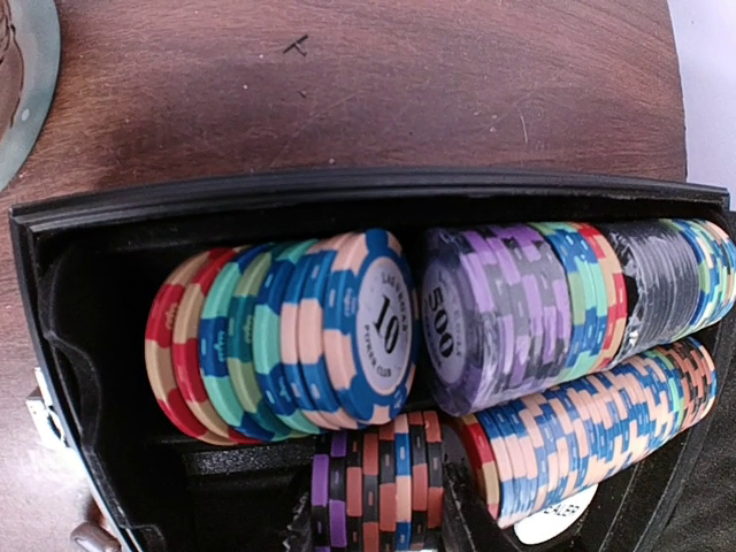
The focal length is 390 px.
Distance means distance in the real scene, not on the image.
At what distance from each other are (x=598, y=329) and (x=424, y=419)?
4.5cm

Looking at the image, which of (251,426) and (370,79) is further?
(370,79)

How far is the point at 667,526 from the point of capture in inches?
5.19

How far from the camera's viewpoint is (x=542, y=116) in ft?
0.357

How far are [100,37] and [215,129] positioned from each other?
0.143ft

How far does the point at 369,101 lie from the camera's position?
9.4cm

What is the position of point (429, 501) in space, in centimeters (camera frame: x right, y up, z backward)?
(1.2, -5.0, -7.5)

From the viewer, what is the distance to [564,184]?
2.98 inches

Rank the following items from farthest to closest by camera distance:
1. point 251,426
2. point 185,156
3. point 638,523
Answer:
1. point 638,523
2. point 185,156
3. point 251,426

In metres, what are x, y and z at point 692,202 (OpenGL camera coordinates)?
(0.106, 0.023, -0.098)

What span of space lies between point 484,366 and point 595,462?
0.181 feet

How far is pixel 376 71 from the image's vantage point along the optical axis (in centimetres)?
9.3

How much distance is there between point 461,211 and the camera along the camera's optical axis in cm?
8.0

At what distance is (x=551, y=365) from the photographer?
71 millimetres

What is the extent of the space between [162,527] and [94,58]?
0.385 feet

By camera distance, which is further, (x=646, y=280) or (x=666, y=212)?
(x=666, y=212)

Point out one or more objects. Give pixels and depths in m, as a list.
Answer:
- black case (231, 196): 0.059 m

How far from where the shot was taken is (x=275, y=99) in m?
0.088
